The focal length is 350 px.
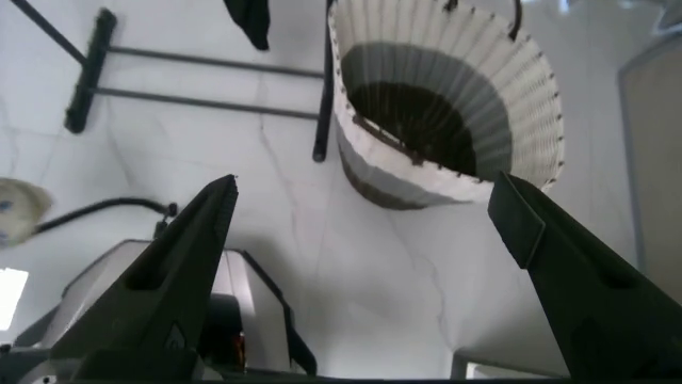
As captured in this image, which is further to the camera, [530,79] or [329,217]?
[329,217]

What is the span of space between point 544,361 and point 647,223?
0.523 meters

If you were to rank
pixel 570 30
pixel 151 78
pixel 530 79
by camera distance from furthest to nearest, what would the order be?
pixel 570 30, pixel 151 78, pixel 530 79

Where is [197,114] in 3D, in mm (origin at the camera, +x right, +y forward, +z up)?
(-422, 1038, 236)

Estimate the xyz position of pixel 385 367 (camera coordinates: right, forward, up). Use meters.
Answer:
(0.127, 0.923, -0.467)

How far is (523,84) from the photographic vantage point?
68.8 centimetres

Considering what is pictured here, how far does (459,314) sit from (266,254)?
566mm

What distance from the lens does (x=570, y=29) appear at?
1.240m

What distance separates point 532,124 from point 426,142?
356 mm

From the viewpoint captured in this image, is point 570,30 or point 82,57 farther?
point 570,30

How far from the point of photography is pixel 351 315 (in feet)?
3.115

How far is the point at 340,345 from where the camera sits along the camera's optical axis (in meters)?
0.931

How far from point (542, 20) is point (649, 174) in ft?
2.076

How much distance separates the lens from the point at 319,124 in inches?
41.13

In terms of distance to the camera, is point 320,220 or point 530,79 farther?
point 320,220

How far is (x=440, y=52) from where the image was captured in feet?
2.548

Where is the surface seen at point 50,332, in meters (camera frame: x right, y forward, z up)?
(-0.550, 0.655, -0.266)

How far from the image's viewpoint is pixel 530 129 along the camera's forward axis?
0.687 metres

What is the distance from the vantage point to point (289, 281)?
958 mm

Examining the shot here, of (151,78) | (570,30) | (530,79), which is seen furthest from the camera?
(570,30)

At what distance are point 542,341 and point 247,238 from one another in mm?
883

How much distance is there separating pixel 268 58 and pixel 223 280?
724 mm

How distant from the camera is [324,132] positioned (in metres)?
1.035
